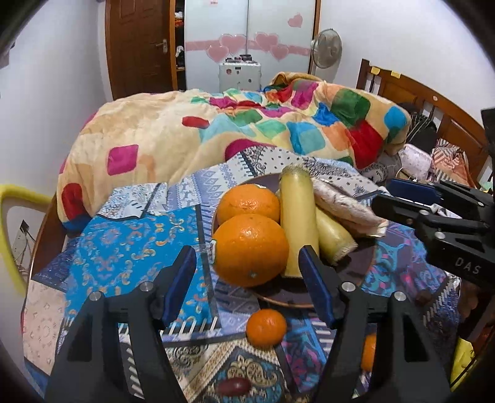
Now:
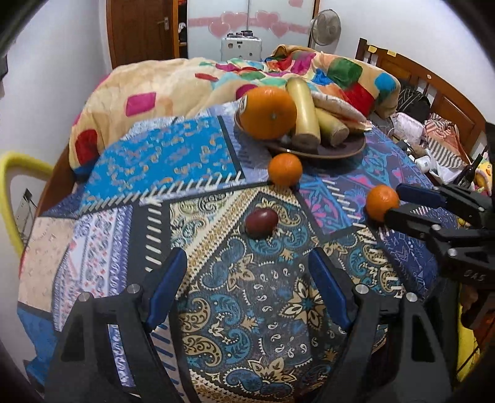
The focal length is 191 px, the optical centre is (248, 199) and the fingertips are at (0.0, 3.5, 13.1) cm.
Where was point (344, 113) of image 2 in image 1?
[354, 220]
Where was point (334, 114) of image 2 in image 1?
[341, 220]
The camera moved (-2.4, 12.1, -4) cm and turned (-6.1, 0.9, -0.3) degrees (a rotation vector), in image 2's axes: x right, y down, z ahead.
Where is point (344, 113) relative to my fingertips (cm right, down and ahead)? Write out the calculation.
Match in image 1: (354, 220)
Lens distortion: too large to triangulate
Depth by eye ≈ 22.0 cm
Right of the camera ≈ 13.3 cm
Down from the camera ≈ -11.9 cm
Offset = (right, down, depth) − fingertips = (13.3, -11.9, 22.0) − (0.0, 3.5, 13.1) = (13.3, -15.4, 8.9) cm
Is that point where the fingertips would close? no
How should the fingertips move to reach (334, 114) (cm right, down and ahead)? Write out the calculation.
Match in image 1: (341, 220)
Lens distortion: too large to triangulate
Depth by eye ≈ 22.8 cm
Right of the camera ≈ 12.2 cm
Down from the camera ≈ -12.0 cm
Offset = (right, down, depth) − fingertips = (12.2, -12.0, 22.8) − (0.0, 3.5, 13.1) = (12.2, -15.5, 9.7) cm
Is that point where the fingertips would close? no
